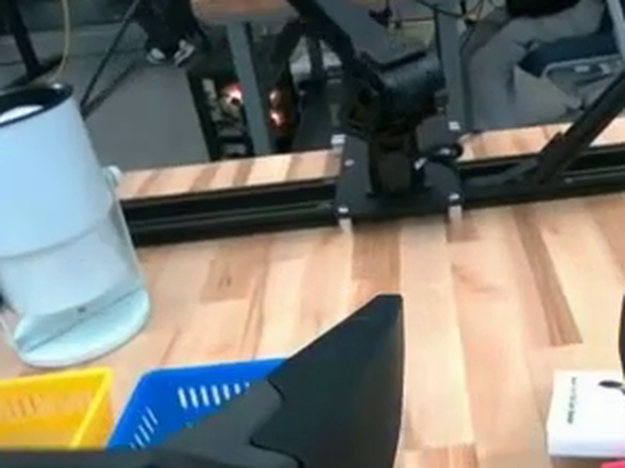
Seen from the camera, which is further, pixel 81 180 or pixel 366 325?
pixel 81 180

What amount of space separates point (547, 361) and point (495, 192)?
0.775ft

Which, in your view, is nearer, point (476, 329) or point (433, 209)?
point (476, 329)

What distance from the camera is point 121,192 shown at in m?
0.83

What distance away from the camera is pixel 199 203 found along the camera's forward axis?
0.76 metres

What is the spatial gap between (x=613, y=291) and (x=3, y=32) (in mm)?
5460

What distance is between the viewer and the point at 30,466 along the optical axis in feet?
0.13

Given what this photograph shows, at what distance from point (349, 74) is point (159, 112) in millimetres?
3292

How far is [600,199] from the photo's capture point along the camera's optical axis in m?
0.64

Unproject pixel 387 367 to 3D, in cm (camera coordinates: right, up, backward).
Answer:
(1.0, -1.7, -9.0)

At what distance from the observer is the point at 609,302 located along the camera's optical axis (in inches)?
19.84

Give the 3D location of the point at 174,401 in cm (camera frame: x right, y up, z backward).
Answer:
(-8.2, -10.4, -45.4)

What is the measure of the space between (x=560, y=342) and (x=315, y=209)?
11.66 inches

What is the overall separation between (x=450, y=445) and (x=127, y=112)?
369.0 centimetres

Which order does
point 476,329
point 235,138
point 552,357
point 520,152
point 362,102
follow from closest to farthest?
point 552,357
point 476,329
point 362,102
point 520,152
point 235,138

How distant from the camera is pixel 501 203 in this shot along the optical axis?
2.182 ft

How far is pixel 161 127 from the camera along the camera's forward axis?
3586 millimetres

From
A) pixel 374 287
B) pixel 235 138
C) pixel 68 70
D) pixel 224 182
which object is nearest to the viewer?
pixel 374 287

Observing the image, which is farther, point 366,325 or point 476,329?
point 476,329

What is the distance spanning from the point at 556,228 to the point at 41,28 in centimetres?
501.6

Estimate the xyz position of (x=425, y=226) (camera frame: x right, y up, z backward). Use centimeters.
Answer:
(11.1, 0.7, -65.9)

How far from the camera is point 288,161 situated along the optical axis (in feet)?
2.76

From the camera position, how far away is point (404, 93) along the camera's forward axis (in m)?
0.60
